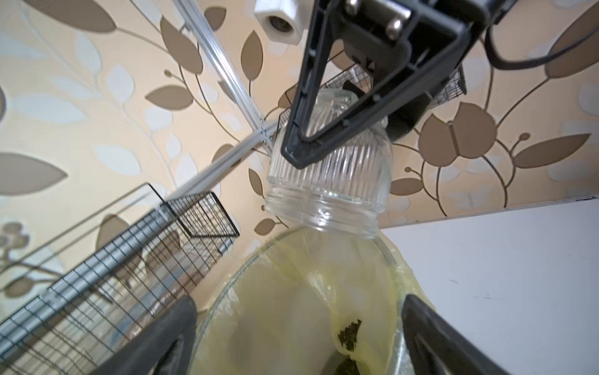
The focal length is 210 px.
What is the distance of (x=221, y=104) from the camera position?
0.604m

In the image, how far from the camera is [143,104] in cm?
43.8

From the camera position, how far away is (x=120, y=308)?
1.108 feet

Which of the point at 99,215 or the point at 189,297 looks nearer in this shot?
the point at 189,297

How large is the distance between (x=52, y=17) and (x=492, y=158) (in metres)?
0.906

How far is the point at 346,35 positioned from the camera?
0.358 ft

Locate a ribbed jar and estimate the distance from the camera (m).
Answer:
[327,181], 0.124 m

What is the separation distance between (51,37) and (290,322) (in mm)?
602

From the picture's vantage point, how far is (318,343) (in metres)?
0.378

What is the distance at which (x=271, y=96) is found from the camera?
62.1 centimetres

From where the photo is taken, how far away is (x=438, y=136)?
0.509 m

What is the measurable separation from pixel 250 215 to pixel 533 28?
0.675 metres

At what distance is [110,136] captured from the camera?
38.4cm

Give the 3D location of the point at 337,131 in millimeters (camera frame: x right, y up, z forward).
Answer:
(21, 28, 113)

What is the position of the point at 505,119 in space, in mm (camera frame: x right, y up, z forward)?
(435, 134, 442)

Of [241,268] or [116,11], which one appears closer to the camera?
[241,268]

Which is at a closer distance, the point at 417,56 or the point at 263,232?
the point at 417,56

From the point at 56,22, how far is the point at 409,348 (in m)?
0.630
